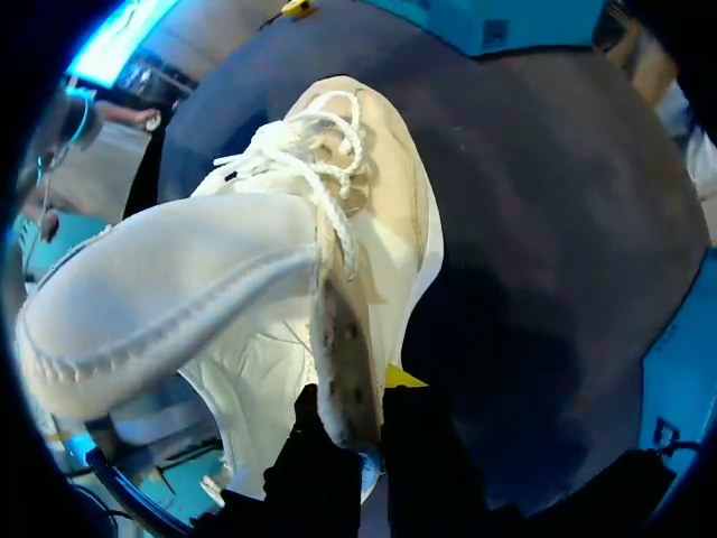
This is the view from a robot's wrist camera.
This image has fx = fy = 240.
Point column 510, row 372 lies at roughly 170 millimetres from the camera.
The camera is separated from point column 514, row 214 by 173 millimetres.
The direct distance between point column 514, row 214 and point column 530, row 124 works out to 108 millimetres.
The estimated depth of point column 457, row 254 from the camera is 188 millimetres.
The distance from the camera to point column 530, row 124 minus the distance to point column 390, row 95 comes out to -43 millimetres.
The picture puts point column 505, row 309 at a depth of 174 millimetres.
